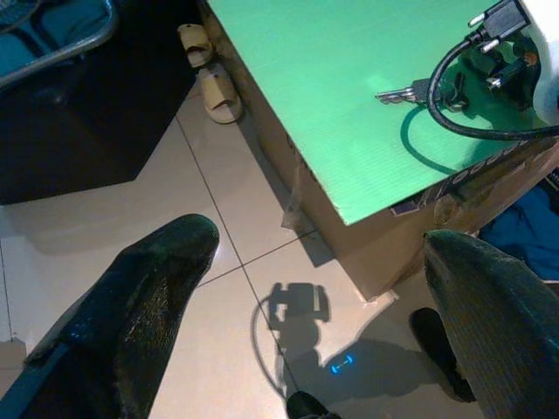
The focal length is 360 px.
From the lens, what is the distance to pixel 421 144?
274 millimetres

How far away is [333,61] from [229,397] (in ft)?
2.236

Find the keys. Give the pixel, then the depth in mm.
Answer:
(407, 92), 291 mm

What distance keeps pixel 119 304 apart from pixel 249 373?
0.754 metres

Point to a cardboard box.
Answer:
(419, 219)

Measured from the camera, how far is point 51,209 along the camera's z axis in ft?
3.010

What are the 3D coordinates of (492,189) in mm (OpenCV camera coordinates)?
(199, -20, 334)

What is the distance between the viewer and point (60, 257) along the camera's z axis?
870 mm

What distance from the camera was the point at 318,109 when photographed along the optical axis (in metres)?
0.291

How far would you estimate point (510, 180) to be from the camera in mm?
355

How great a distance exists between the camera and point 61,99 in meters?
0.669

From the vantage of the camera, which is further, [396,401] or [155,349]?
[396,401]

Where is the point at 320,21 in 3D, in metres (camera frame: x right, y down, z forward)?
(0.035, -0.181, 0.335)

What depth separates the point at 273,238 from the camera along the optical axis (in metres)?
0.848

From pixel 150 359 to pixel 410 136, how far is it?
257 millimetres

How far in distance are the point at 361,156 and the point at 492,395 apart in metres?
0.217

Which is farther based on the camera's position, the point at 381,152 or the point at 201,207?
the point at 201,207

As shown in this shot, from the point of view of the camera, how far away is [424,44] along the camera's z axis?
0.316 m

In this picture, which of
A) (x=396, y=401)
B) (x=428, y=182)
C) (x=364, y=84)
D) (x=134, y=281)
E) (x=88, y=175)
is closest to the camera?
(x=134, y=281)
